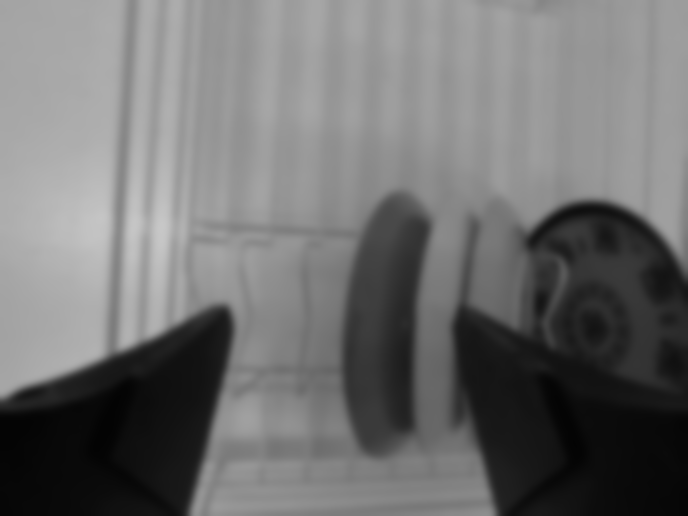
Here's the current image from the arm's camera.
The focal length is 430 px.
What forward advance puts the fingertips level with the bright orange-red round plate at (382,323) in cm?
around 1.7 centimeters
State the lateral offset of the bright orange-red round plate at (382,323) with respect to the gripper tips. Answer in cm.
right by 1.8 centimeters
